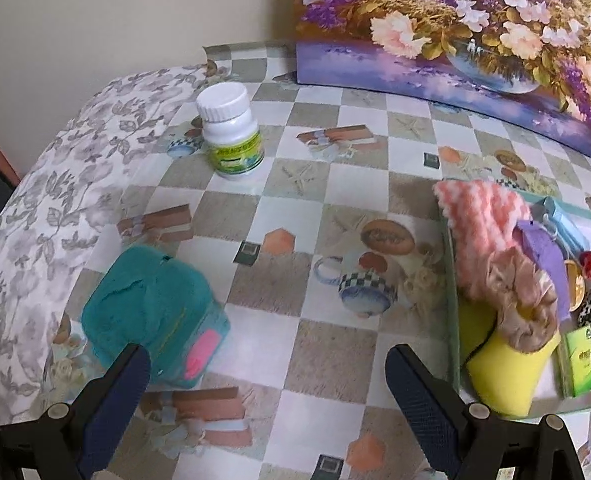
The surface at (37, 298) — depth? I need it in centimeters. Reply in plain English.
Around 27.1 centimeters.
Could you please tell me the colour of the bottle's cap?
White.
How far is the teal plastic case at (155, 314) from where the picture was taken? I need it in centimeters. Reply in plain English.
Its depth is about 16.5 centimeters.
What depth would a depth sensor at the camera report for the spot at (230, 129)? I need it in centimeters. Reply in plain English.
Maybe 27.8 centimeters.
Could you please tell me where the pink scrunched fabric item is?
It is in the container on the right, along with several other items.
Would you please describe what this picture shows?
A table with a patterned tablecloth holds a green bottle, a teal object and a container of assorted items, with two dark gripper fingers at the bottom of the view and a floral-printed object at the top.
